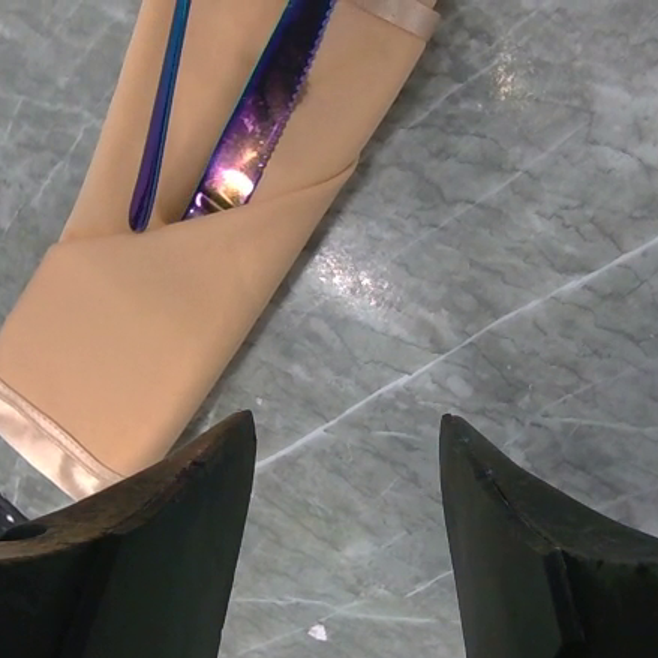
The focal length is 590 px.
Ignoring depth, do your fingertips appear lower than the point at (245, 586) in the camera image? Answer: no
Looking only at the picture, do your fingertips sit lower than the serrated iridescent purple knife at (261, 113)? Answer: yes
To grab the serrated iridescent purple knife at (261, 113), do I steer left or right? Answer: left
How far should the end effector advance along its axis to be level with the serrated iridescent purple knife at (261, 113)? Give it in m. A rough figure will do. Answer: 0.11
